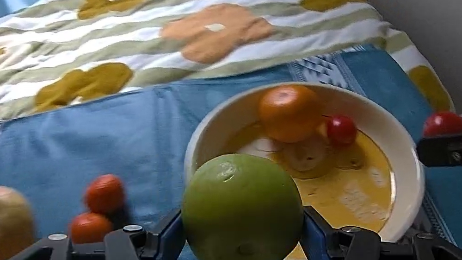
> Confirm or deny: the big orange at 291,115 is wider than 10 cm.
no
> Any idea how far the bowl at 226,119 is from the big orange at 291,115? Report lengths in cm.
6.3 cm
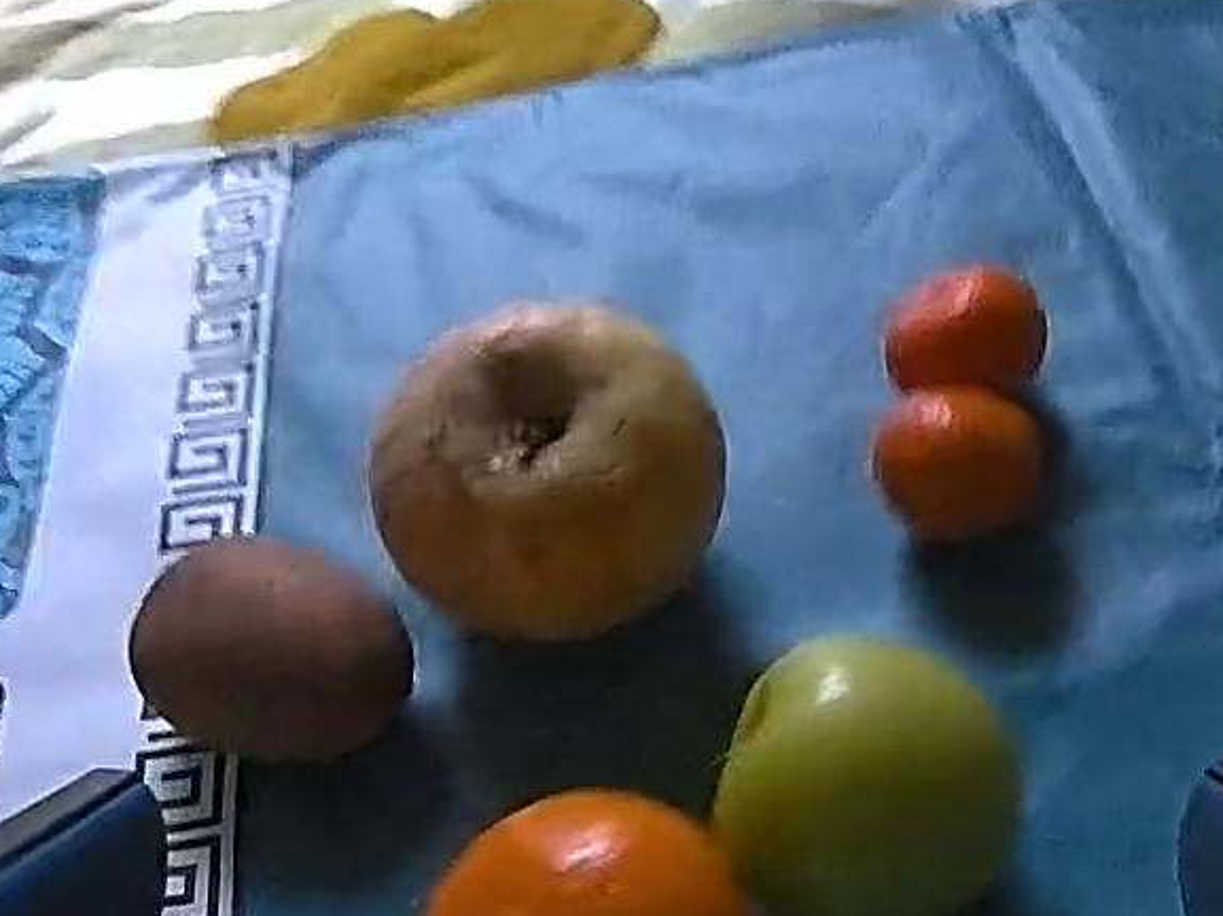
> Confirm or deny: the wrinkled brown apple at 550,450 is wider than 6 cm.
yes
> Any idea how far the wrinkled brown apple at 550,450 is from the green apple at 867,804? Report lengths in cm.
9.7 cm
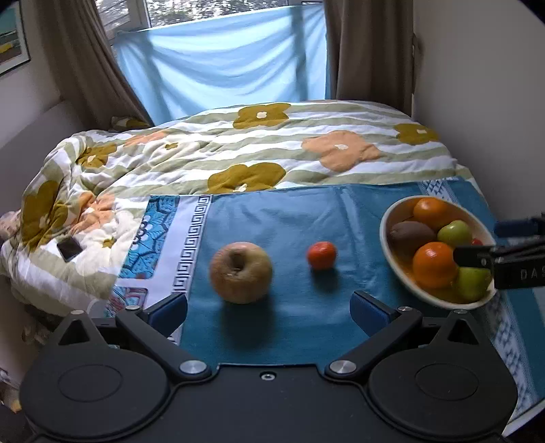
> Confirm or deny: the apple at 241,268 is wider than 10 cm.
no
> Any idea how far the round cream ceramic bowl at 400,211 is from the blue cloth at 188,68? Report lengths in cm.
154.6 cm
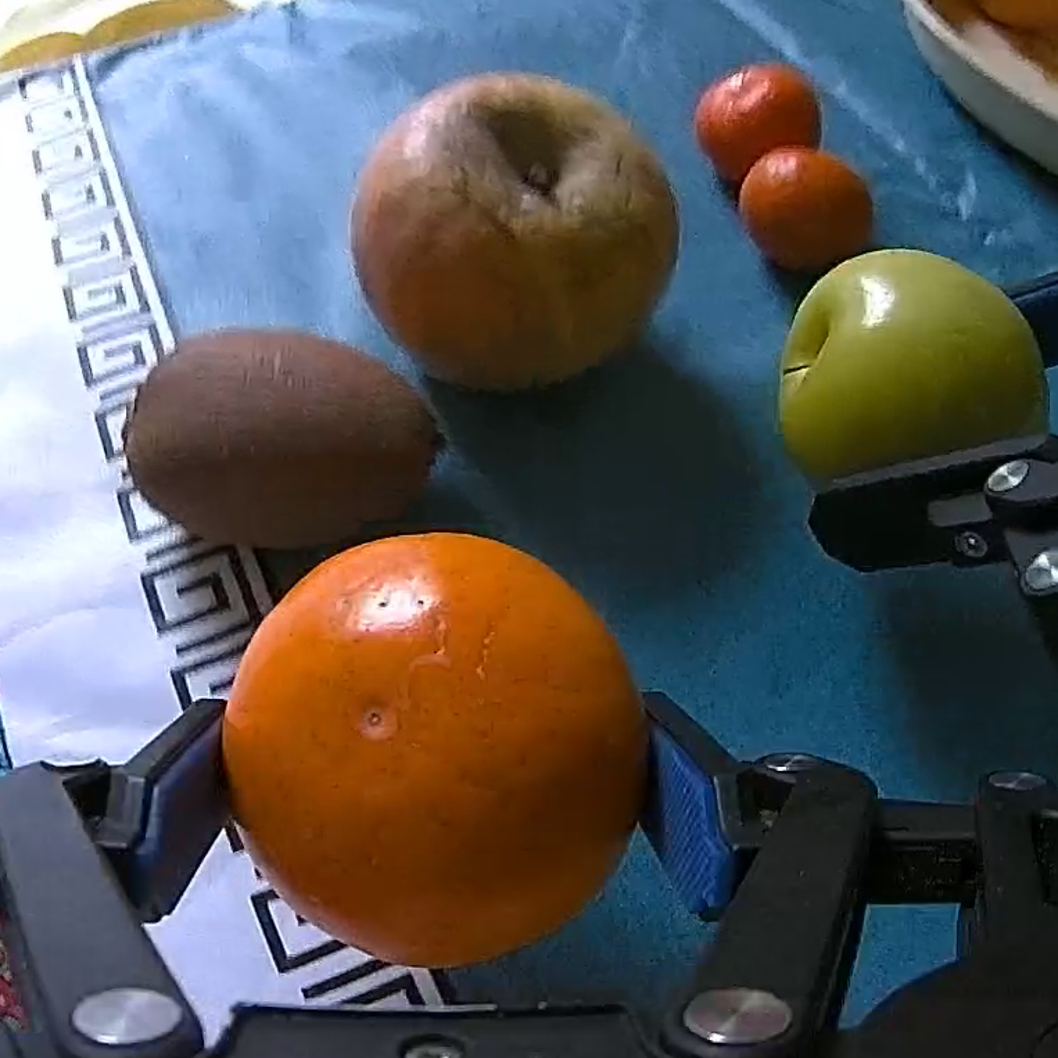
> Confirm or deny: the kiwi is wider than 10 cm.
no
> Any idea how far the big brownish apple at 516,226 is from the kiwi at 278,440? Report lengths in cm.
6.3 cm
